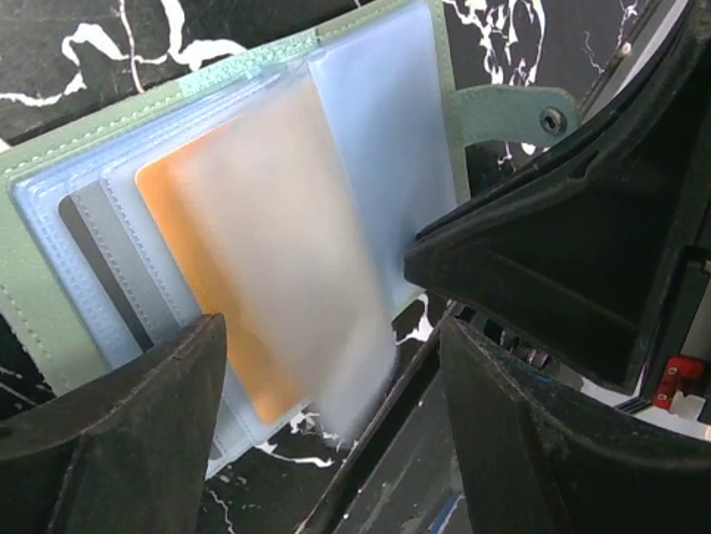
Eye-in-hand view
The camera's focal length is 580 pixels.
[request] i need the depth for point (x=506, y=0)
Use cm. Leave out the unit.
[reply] 22.8
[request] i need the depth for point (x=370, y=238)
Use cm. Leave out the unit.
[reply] 18.8
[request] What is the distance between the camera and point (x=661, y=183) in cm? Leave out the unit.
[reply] 12.7
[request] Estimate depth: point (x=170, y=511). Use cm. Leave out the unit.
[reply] 10.0
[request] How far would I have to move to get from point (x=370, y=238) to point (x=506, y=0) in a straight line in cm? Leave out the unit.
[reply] 11.8
